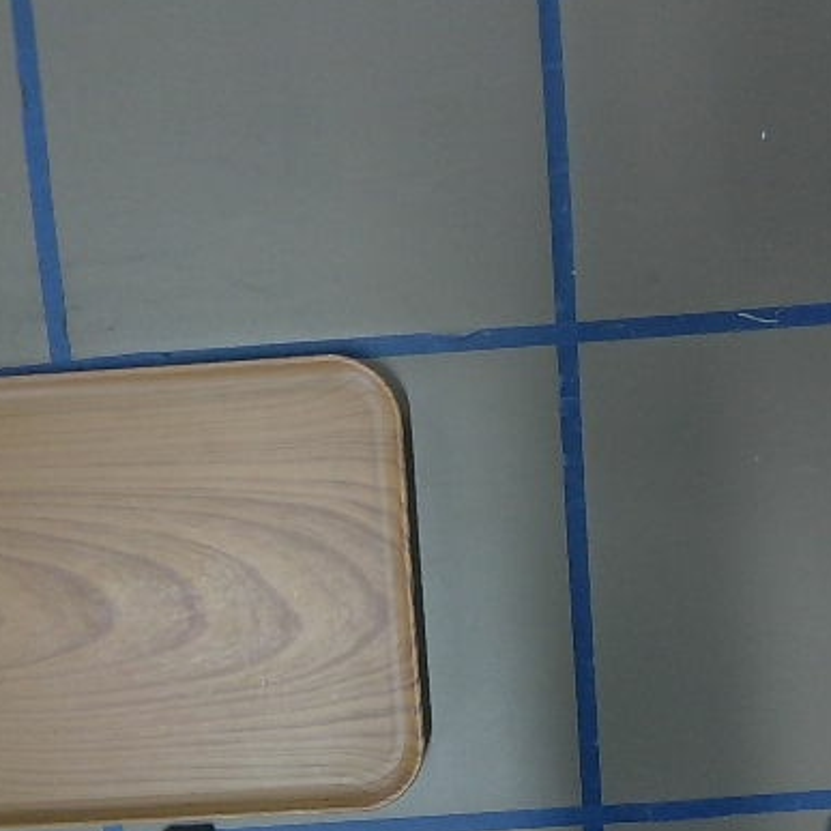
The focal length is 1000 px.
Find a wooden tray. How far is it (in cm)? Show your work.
Location: (95, 593)
Endpoints: (79, 374), (106, 818)
Size in the image = √((106 − 79)² + (818 − 374)²) = 445 px
Actual size ≈ 22.4 cm
Depth = focal length × actual size / size in the image = 1000 × 22.4 / 445 = 50.3 cm
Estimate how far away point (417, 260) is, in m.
0.474
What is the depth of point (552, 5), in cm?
45.9
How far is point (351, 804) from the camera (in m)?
0.502
